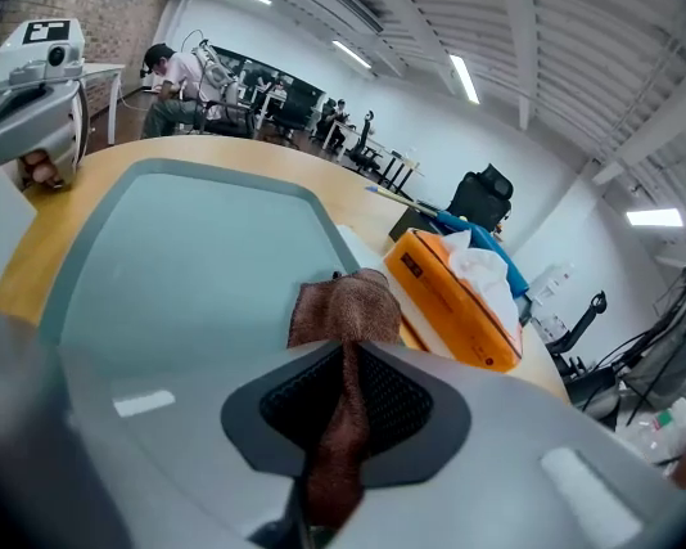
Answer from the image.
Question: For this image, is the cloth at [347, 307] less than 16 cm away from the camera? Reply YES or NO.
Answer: YES.

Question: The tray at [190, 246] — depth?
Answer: About 14.2 cm.

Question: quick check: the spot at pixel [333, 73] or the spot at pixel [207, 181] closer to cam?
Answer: The spot at pixel [207, 181].

